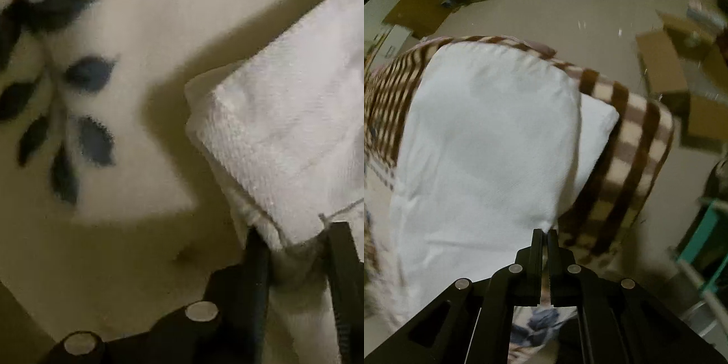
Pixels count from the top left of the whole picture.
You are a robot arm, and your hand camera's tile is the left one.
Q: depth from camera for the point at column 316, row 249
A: 10.8 cm
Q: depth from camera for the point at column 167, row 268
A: 14.0 cm
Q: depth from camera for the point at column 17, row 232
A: 14.2 cm
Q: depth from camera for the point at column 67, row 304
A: 14.5 cm
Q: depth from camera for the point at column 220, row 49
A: 12.8 cm
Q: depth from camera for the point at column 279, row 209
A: 10.9 cm
